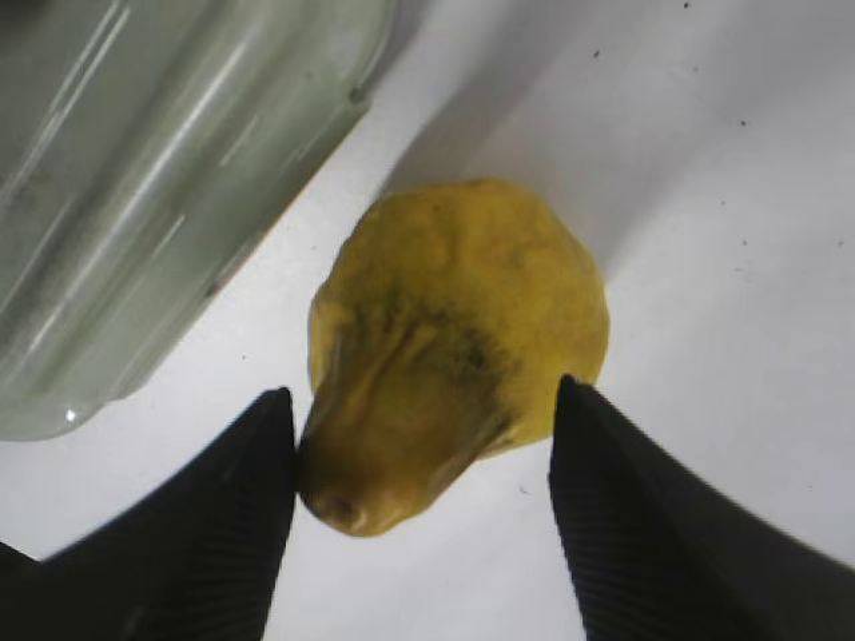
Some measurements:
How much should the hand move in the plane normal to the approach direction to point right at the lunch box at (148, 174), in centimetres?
4.8 cm left, 4.5 cm up.
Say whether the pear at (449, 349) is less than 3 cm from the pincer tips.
Yes.
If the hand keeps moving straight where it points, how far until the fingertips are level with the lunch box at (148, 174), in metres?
Around 0.017 m.
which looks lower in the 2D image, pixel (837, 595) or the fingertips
Pixel (837, 595).
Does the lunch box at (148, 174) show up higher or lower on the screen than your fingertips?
Higher.
